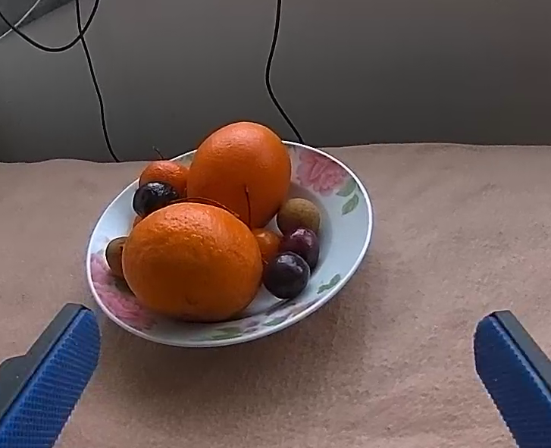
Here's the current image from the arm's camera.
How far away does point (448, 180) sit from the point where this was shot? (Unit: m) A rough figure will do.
about 0.33 metres

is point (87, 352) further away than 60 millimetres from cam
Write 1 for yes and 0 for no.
1

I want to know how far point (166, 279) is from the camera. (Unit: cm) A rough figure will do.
about 22 centimetres

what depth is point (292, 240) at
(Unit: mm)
about 272 millimetres

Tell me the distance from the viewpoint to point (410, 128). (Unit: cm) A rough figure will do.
about 51 centimetres

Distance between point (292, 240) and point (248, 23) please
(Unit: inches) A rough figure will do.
about 11 inches

